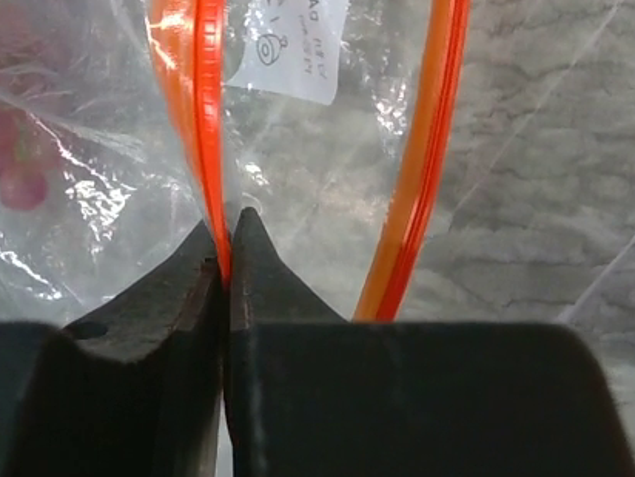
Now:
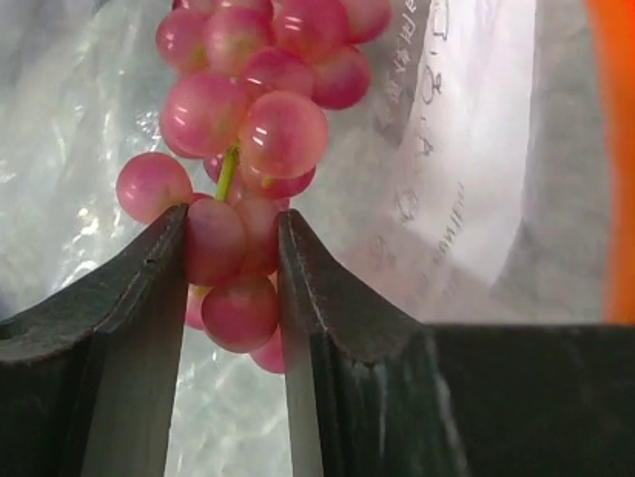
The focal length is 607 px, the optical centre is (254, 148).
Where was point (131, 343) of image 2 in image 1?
on the gripper
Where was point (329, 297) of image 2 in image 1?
on the gripper
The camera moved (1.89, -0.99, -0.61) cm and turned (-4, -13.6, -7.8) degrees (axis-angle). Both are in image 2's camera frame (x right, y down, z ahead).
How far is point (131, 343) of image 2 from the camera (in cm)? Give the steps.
Same point in image 1: it moves with the camera, so can't triangulate
Depth by eye ≈ 8.2 cm
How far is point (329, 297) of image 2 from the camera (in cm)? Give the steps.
Same point in image 1: it moves with the camera, so can't triangulate
Depth by eye ≈ 9.0 cm
